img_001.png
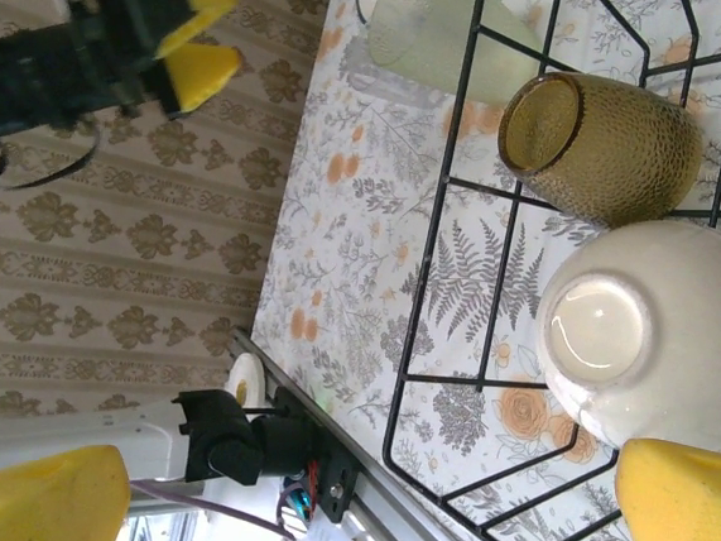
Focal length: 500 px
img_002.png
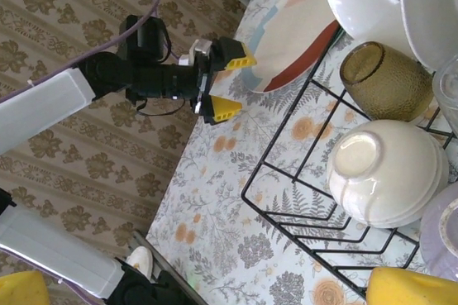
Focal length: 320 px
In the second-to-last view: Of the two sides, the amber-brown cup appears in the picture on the right.
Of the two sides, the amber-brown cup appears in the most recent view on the right.
